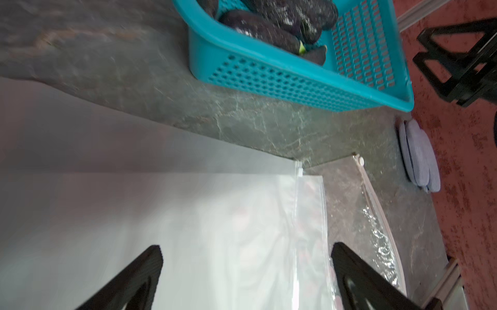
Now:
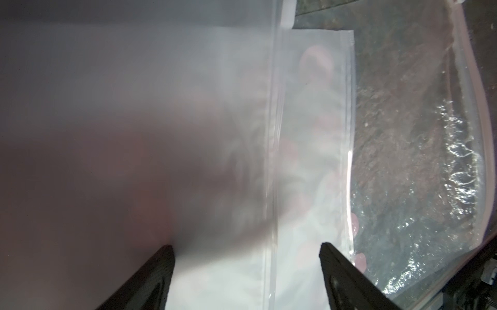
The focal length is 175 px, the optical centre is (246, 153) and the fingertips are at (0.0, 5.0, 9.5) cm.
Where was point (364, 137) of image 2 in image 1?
[331, 222]
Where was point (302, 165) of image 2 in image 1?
[306, 233]
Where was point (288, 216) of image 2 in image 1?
[300, 262]
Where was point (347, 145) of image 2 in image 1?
[324, 226]
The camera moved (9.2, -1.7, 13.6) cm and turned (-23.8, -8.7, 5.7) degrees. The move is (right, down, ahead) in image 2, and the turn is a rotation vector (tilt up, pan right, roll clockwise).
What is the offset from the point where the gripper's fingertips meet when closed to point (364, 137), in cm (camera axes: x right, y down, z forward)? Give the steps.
In image 1: (331, 222)
Lens distortion: small
With the camera's turn undone = (331, 222) rotated by (23.8, 8.7, -5.7) degrees = (363, 138)
Disparity in x = 363 − 364 = -1 px, too small to triangulate
Depth ≈ 13.8 cm
Right of the camera = (x − centre x) × depth ÷ focal length = (364 − 246) × 13.8 ÷ 175 = 9.3 cm
Down from the camera = (y − centre y) × depth ÷ focal length = (137 − 153) × 13.8 ÷ 175 = -1.3 cm
Offset = (right, down, depth) − fingertips = (9.3, -1.3, 13.8) − (0.0, 5.0, 9.5) = (9.3, -6.3, 4.3) cm
Between the fingers? no
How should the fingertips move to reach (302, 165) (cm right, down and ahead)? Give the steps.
In image 1: (306, 233)
Lens distortion: small
With the camera's turn undone = (306, 233) rotated by (23.8, 8.7, -5.7) degrees = (335, 150)
Disparity in x = 335 − 302 = 33 px
Pixels from centre = 335 − 246 = 89 px
Depth = (focal length × move right − pixels from centre × move ahead) ÷ disparity = (175 × 9.2 − 89 × 13.6) ÷ 33 = (1610 − 1210.4) ÷ 33 = 399.6 ÷ 33 = 12.1 cm
Right of the camera = (x − centre x) × depth ÷ focal length = (302 − 246) × 12.1 ÷ 175 = 3.9 cm
Down from the camera = (y − centre y) × depth ÷ focal length = (165 − 153) × 12.1 ÷ 175 = 0.8 cm
Offset = (right, down, depth) − fingertips = (3.9, 0.8, 12.1) − (0.0, 5.0, 9.5) = (3.9, -4.2, 2.6) cm
Between the fingers? no
